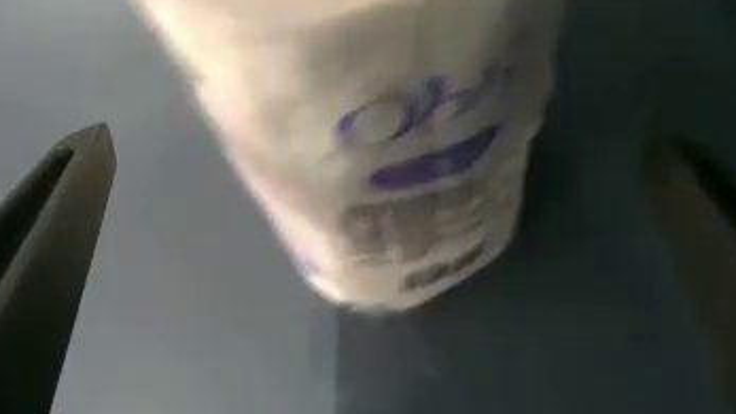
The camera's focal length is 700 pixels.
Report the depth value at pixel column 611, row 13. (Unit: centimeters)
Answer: ~27.2 cm
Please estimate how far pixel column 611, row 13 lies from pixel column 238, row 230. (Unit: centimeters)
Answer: ~16.3 cm
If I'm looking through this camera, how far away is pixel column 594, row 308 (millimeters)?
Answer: ~224 mm
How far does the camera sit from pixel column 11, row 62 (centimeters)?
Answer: ~27.9 cm
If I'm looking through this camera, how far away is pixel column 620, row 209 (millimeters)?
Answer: ~236 mm
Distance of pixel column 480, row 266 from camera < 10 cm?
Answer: no
